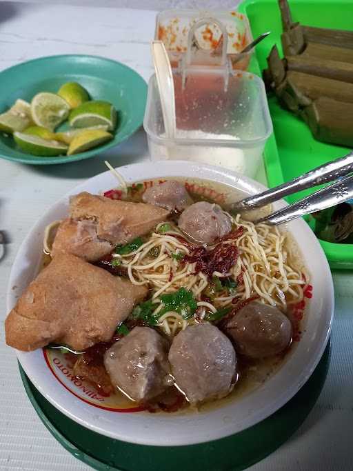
### The fried tofu at pixel (71, 305) width?
About 56 mm across.

### The white bowl of bakso at pixel (168, 304) width?
About 198 mm across.

### The meatball at pixel (203, 363) width?
About 42 mm across.

